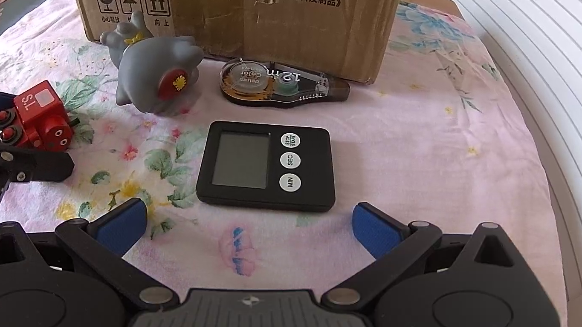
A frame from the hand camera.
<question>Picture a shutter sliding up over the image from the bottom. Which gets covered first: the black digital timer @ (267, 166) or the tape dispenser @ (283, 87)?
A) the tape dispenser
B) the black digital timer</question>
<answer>B)</answer>
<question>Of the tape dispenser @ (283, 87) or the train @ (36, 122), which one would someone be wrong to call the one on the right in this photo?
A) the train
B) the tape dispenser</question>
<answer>A)</answer>
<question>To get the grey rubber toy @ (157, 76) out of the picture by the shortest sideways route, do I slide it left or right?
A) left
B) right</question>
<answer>A)</answer>
